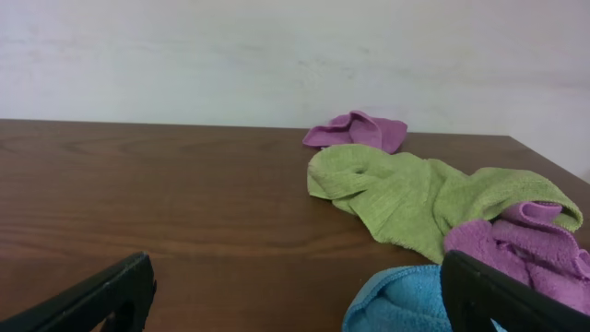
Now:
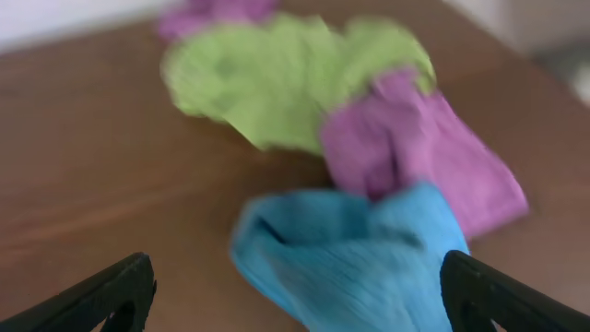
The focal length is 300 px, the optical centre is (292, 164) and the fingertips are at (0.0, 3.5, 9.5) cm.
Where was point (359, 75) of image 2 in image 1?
[492, 201]
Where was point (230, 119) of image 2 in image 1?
[357, 210]
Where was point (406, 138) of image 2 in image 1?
[547, 270]
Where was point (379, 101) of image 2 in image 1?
[516, 225]
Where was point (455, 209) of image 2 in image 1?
out of view
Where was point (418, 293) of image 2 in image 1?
out of view
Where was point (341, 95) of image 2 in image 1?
[474, 213]
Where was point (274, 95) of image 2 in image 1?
[403, 201]
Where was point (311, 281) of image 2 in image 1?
out of view
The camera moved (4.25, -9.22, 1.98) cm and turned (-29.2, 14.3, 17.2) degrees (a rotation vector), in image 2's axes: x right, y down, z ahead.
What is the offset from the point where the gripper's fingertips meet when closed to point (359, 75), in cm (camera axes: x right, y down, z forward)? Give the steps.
Match in image 1: (492, 201)
Lens distortion: small
Without the rotation = (492, 201) rotated by (29.2, -14.3, -17.2) degrees = (392, -3)
Parallax in y = -3 - 75 = -78 px
Pixels from centre = -3 - 164 = -167 px
Depth = (focal length * move down - pixels from centre * move ahead) / parallax = (300 * (-9.22) - (-167) * 1.98) / (-78) = (-2766 - (-330.66)) / (-78) = -2435.34 / (-78) = 31.2 cm
Right of the camera = (x - centre x) * depth / focal length = (359 - 292) * 31.2 / 300 = 7.0 cm
Down from the camera = (y - centre y) * depth / focal length = (75 - 164) * 31.2 / 300 = -9.3 cm
From the fingertips = (right, down, depth) - fingertips = (7.0, -9.3, 31.2) - (0.0, 3.5, 9.5) = (7.0, -12.8, 21.7) cm
Would closing now pinch that exact spot? no
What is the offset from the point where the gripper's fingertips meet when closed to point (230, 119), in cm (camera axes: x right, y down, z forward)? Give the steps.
Match in image 1: (357, 210)
Lens distortion: small
Without the rotation = (357, 210) rotated by (29.2, -14.3, -17.2) degrees = (269, 43)
Parallax in y = 43 - 119 = -76 px
Pixels from centre = 43 - 164 = -121 px
Depth = (focal length * move down - pixels from centre * move ahead) / parallax = (300 * (-9.22) - (-121) * 1.98) / (-76) = (-2766 - (-239.58)) / (-76) = -2526.42 / (-76) = 33.2 cm
Right of the camera = (x - centre x) * depth / focal length = (230 - 292) * 33.2 / 300 = -6.9 cm
Down from the camera = (y - centre y) * depth / focal length = (119 - 164) * 33.2 / 300 = -5.0 cm
From the fingertips = (right, down, depth) - fingertips = (-6.9, -5.0, 33.2) - (0.0, 3.5, 9.5) = (-6.9, -8.5, 23.7) cm
Would closing now pinch that exact spot? no
